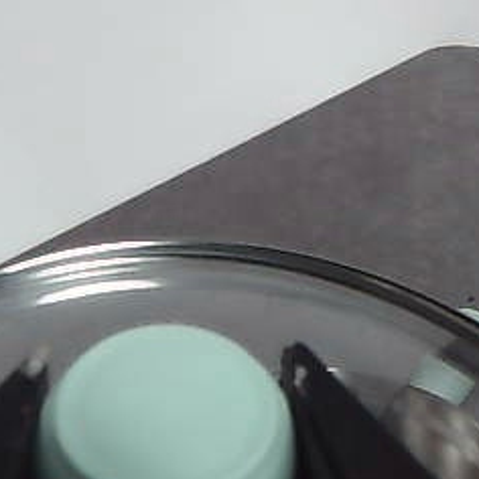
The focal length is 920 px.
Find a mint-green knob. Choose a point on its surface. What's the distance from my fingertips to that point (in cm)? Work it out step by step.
Where the fingertips would meet: at (173, 382), depth ≈ 12.3 cm
Mint-green knob: at (165, 439), depth ≈ 10.0 cm
Ahead = object depth - fingertip depth = 10.0 - 12.3 = -2.3 cm
Right of the fingertips ≈ -0.1 cm
Down from the fingertips ≈ 0.1 cm
Distance = √(ahead² + right² + down²) = √((-2.3)² + (-0.1)² + 0.1²) = 2.3 cm
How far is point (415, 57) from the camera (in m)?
1.062
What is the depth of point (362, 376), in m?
0.157
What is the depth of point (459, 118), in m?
0.940
